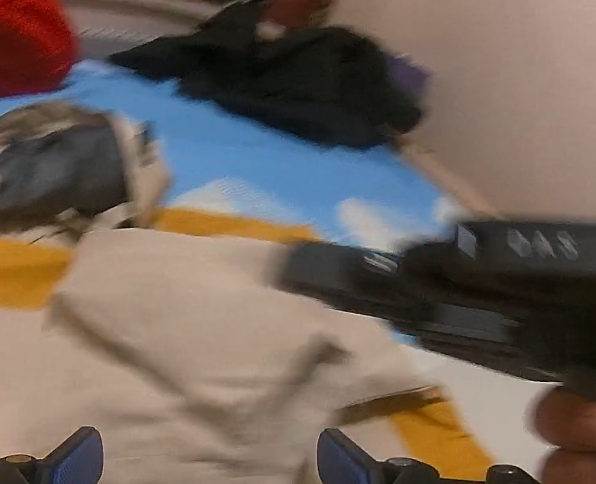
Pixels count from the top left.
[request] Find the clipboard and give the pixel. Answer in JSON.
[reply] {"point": null}
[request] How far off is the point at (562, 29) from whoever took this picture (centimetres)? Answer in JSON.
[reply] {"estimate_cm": 121}
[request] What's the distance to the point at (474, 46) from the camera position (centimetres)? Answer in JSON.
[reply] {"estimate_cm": 145}
